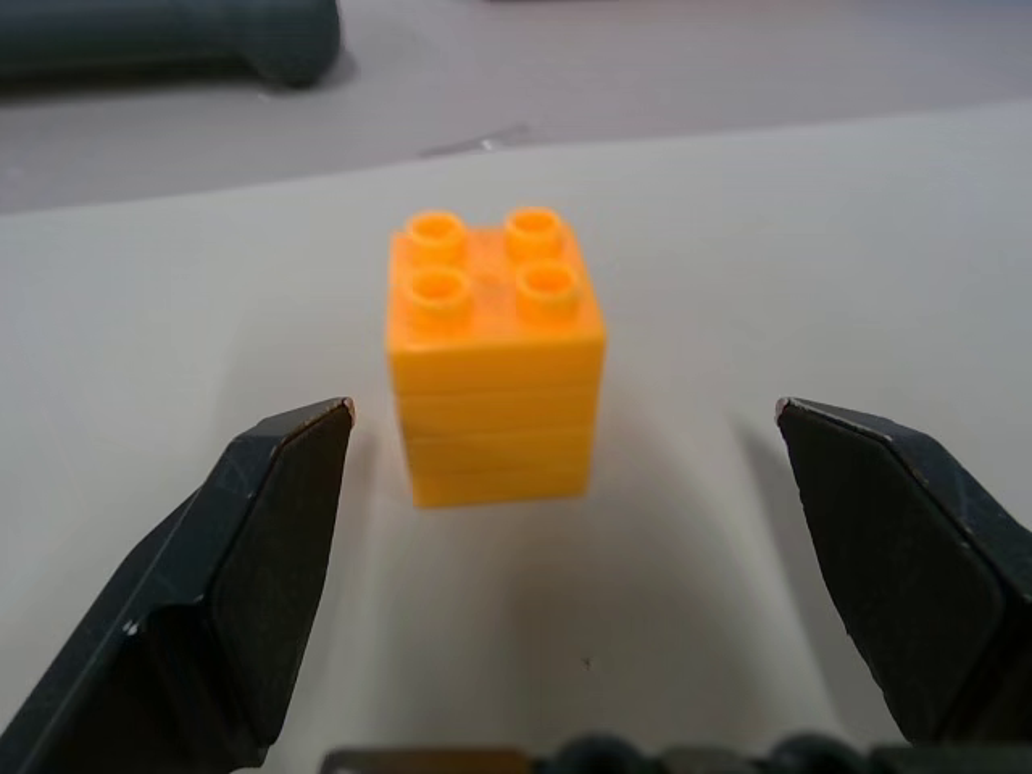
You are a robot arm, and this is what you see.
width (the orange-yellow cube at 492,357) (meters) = 0.03
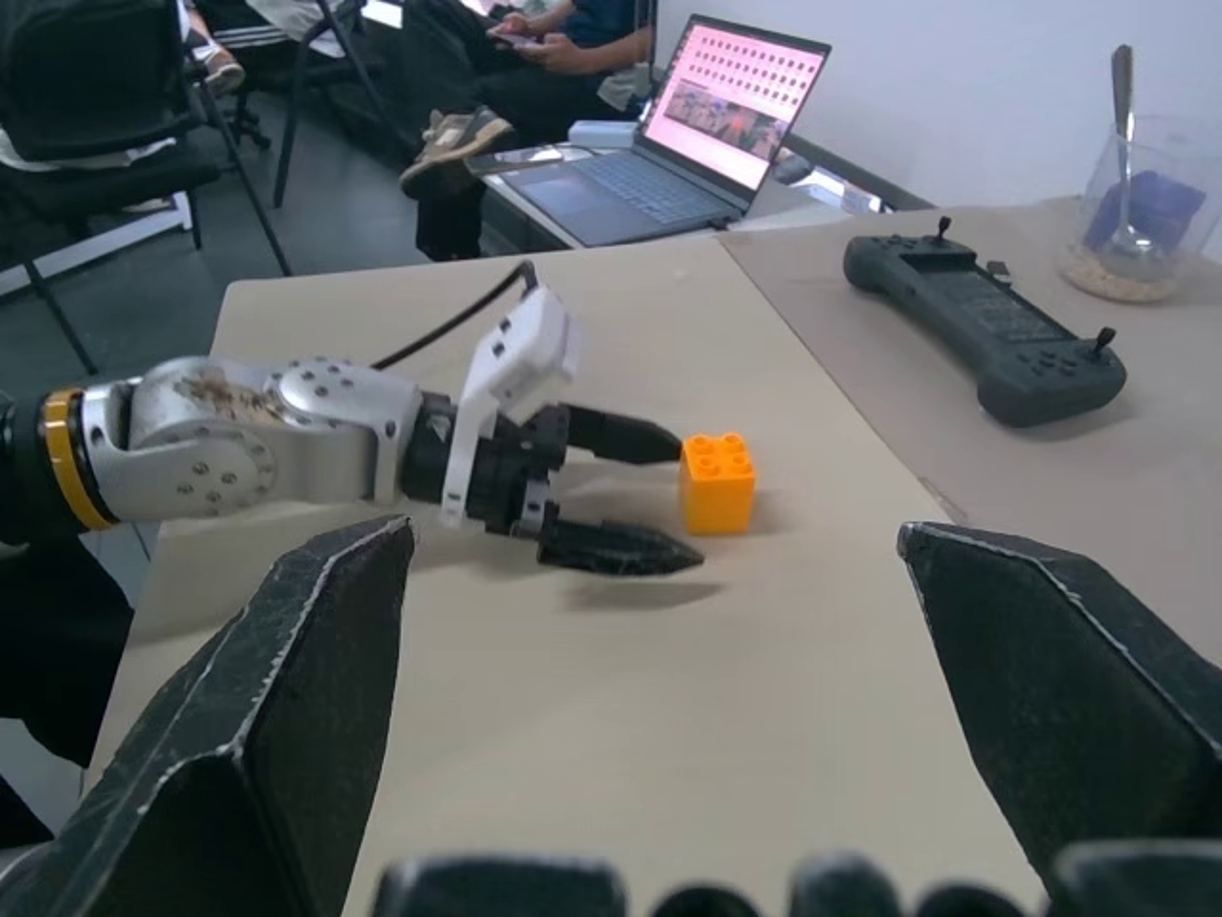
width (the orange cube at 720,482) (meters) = 0.03
